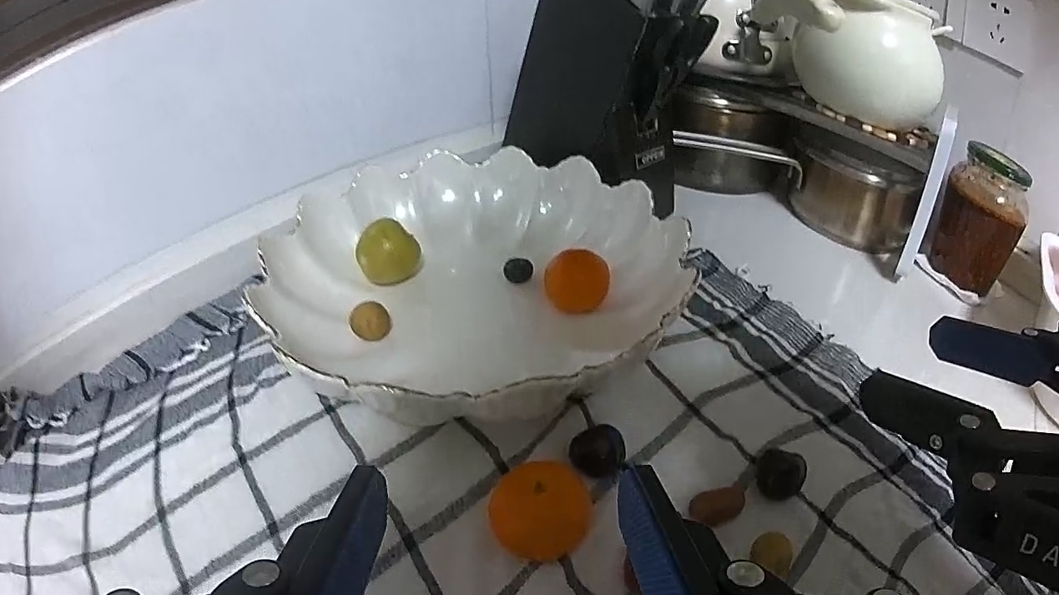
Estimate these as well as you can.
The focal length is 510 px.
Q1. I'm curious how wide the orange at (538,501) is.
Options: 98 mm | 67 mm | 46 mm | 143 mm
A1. 46 mm

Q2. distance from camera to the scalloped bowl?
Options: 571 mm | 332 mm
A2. 332 mm

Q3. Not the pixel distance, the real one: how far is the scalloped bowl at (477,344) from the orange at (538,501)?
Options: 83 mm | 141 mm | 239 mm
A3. 141 mm

